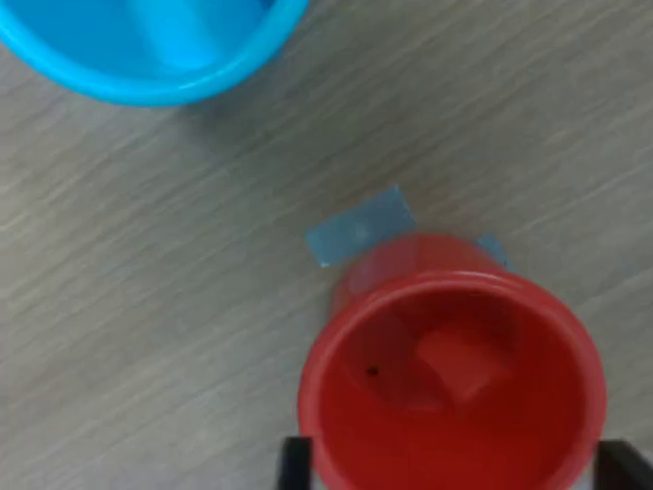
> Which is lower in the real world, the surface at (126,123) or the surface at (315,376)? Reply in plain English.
It's the surface at (126,123).
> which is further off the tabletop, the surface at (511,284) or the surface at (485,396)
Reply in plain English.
The surface at (511,284) is higher.
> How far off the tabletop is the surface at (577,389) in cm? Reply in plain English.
It's 7.0 centimetres up.
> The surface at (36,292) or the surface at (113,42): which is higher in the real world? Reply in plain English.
The surface at (113,42) is higher.
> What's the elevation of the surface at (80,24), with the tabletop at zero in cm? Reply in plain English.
Its height is 4.2 centimetres.
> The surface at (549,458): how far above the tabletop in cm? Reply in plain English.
Its height is 6.6 centimetres.
